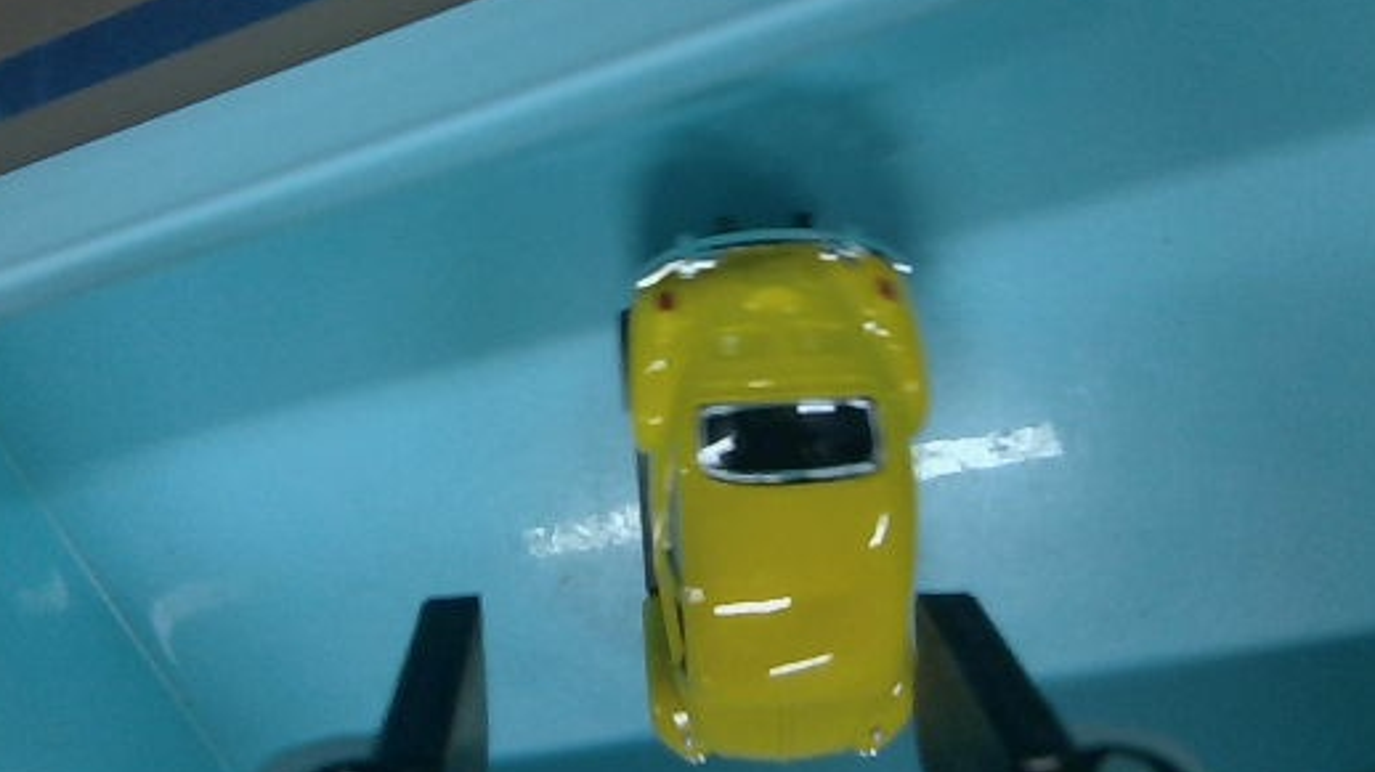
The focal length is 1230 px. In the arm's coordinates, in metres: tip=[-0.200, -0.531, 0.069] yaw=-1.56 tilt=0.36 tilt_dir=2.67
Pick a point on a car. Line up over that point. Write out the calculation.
Car: at (773, 354)
Spot straight below the gripper: (708, 600)
Error right in the picture ≈ 0.006 m
Error up in the picture ≈ 0.033 m
Picture right, in the arm's axes = (cos(yaw), sin(yaw)) = (cos(-1.56), sin(-1.56)) = (0.011, -1.000)
Picture up, in the arm's axes = (-sin(yaw), cos(yaw)) = (1.000, 0.011)
Move = error right * picture right + error up * picture up = 0.006 * (0.011, -1.000) + 0.033 * (1.000, 0.011) = (0.033, -0.006) m
Goal = tip + move = (-0.200, -0.531) + (0.033, -0.006) = (-0.167, -0.537) m
Distance to move = sqrt(0.033^2 + (-0.006)^2) = 0.034 m
Lined up before the move (within 0.02 m)? 0.034 >= 0.02, so no
